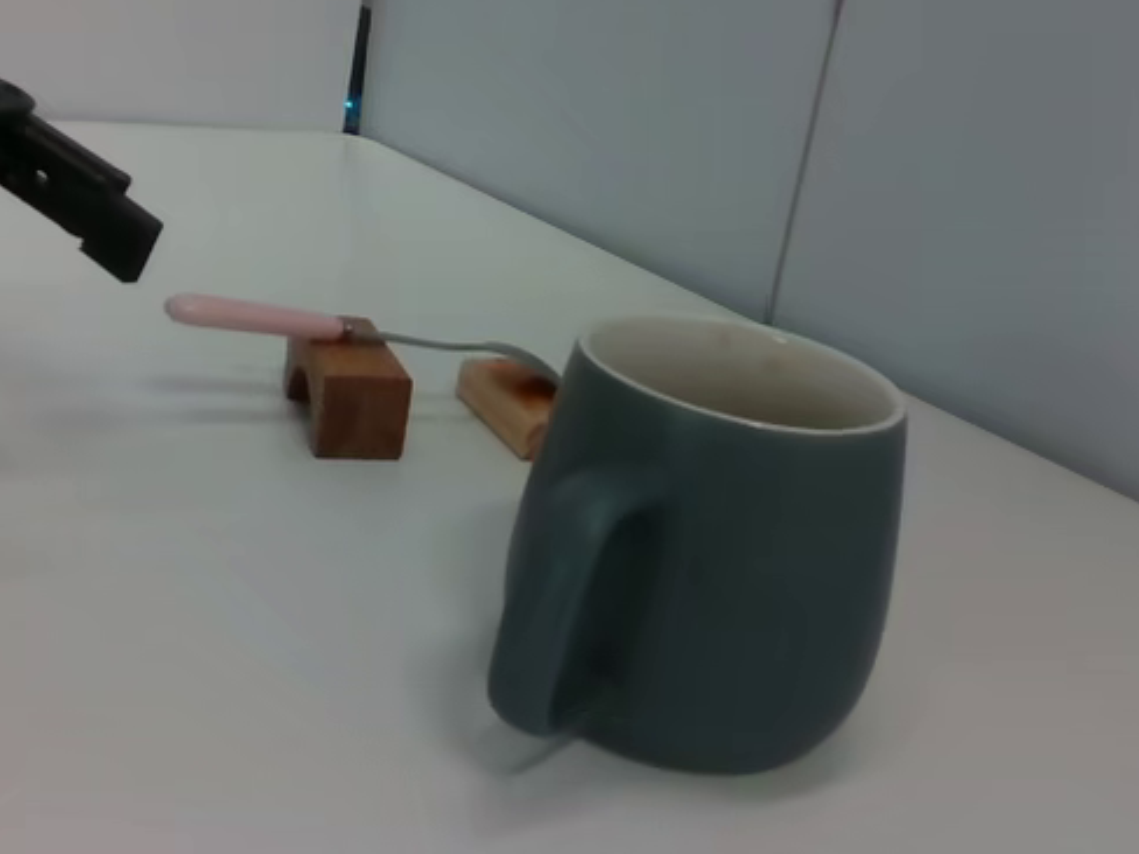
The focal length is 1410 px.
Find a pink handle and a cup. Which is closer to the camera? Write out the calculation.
Pink handle: pixel (201, 311), depth ≈ 45.4 cm
Cup: pixel (699, 575), depth ≈ 30.4 cm
Compare the depths: 30.4 < 45.4
Closer to the camera: cup
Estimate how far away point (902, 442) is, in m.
0.322
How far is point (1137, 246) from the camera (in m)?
0.544
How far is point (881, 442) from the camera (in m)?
0.312
